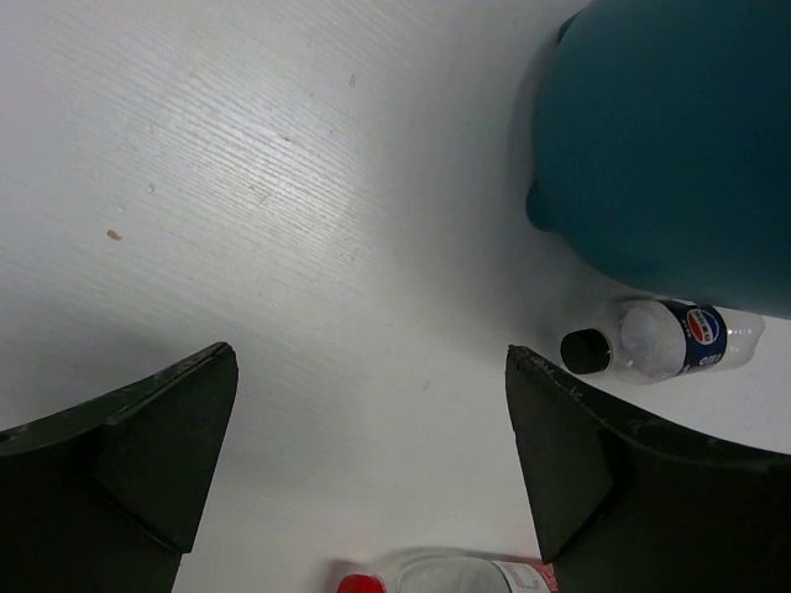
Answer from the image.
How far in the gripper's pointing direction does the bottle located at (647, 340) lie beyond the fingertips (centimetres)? 10.7 cm
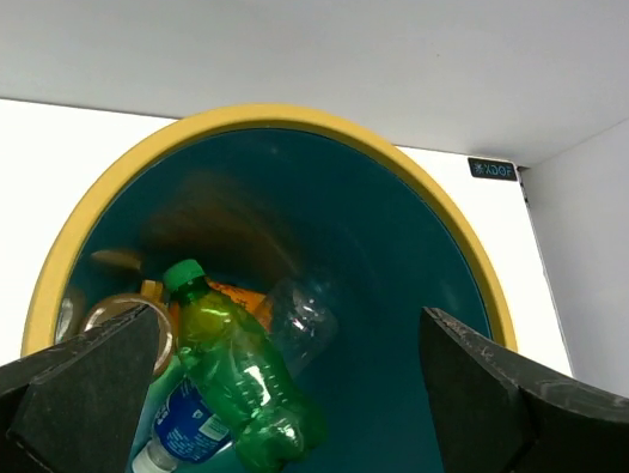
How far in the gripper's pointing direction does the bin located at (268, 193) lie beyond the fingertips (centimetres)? 14.9 cm
